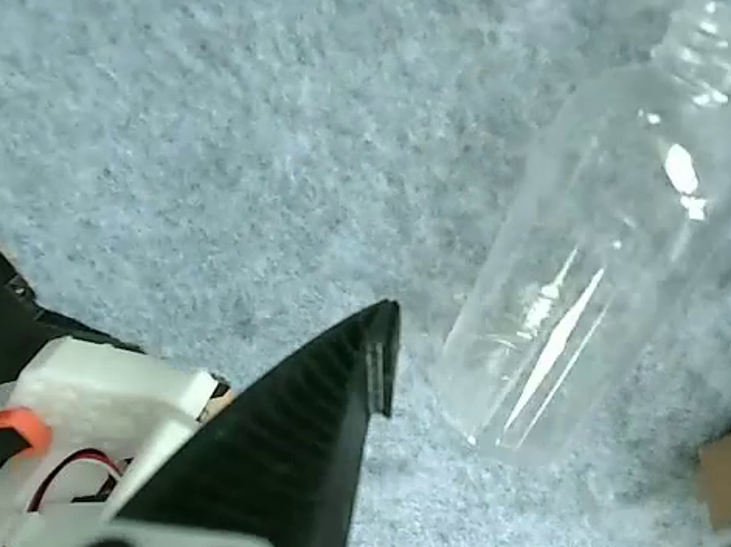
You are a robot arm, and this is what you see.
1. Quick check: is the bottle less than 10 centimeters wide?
Yes
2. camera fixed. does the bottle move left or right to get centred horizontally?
Left
